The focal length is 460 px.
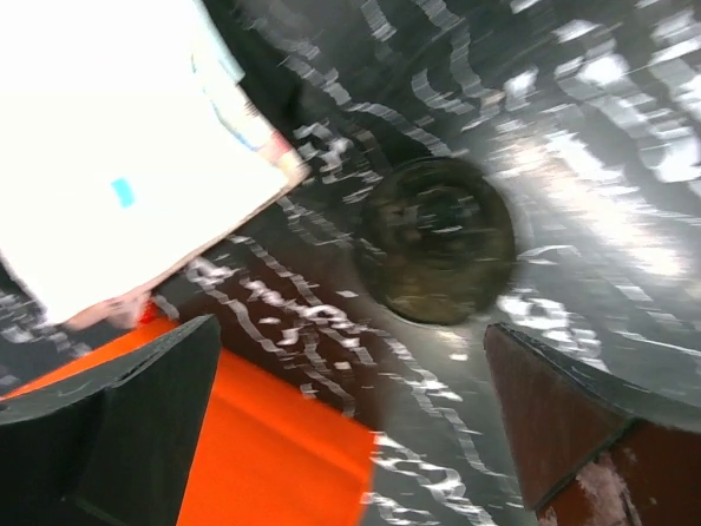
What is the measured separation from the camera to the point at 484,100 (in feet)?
0.969

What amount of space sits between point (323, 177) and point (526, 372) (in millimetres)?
243

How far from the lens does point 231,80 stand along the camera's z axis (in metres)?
0.290

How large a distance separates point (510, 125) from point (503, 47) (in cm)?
4.7

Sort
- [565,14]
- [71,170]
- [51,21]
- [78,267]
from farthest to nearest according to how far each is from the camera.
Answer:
[78,267] → [71,170] → [51,21] → [565,14]

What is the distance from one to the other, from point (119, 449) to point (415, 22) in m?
0.294

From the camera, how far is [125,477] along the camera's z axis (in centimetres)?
8.9

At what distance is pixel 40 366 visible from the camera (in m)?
0.439

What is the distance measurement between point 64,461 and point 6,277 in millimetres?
398

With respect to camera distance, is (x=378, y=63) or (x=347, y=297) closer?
(x=378, y=63)

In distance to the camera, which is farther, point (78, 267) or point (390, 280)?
point (78, 267)

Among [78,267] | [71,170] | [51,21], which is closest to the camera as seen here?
[51,21]

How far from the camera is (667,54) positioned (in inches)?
10.46

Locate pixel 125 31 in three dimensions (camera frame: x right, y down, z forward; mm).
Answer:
(-140, -144, 289)

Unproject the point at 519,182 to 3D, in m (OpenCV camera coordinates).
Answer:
(0.112, -0.053, 0.301)

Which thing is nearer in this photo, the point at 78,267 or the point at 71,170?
the point at 71,170

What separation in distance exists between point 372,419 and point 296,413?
62mm

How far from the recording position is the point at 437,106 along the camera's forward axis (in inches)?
11.92

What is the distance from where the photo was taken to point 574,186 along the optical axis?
0.964 ft

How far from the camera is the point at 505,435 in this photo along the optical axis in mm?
344

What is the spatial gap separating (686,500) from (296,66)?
31.9cm

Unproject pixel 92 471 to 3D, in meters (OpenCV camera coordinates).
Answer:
(-0.044, 0.036, 0.079)

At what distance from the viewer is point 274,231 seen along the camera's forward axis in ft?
1.150
